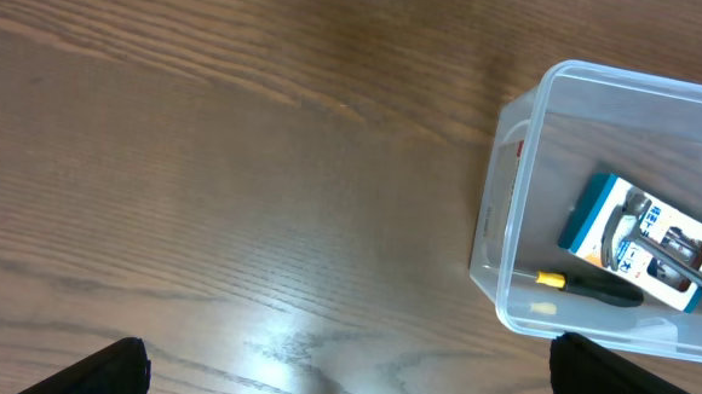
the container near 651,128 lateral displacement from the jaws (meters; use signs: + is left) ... -0.266
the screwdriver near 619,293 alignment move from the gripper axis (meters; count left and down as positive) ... [-0.236, 0.151]
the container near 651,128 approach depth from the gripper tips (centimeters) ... 28.6
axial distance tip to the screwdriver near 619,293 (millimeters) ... 220
